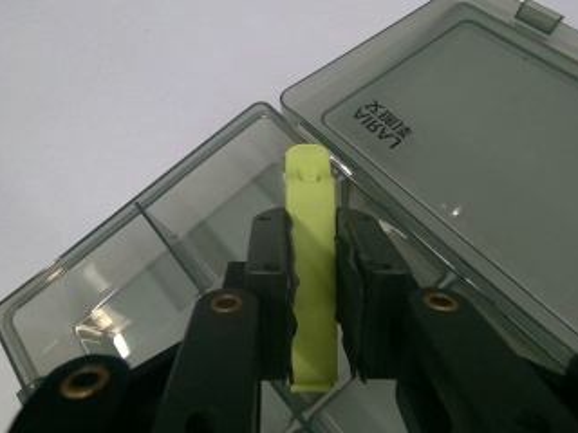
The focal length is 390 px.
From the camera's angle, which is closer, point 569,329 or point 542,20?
point 569,329

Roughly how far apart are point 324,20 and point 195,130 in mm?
100

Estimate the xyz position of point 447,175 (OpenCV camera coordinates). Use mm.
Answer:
(68, -18, 171)

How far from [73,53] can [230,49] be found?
0.346 ft

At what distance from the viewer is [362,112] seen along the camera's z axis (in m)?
0.181

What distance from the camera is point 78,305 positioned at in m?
0.171

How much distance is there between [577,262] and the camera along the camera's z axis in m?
0.153

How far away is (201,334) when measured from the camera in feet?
0.190

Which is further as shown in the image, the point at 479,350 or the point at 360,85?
the point at 360,85

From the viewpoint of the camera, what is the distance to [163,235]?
151 millimetres

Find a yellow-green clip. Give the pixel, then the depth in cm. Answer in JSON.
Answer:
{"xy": [311, 271], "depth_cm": 8.9}

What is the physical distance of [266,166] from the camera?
0.621 ft

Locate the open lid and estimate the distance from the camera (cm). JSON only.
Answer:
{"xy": [512, 172], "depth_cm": 17.1}

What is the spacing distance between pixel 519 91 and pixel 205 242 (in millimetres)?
164

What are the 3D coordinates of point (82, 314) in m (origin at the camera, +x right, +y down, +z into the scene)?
(-0.094, 0.045, 0.175)

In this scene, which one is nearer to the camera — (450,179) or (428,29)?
(450,179)

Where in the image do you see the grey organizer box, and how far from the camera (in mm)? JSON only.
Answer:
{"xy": [65, 298], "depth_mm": 155}

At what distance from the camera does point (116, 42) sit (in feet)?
0.803

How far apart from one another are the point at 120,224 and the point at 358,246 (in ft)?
0.343

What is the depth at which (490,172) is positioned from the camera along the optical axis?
0.563ft
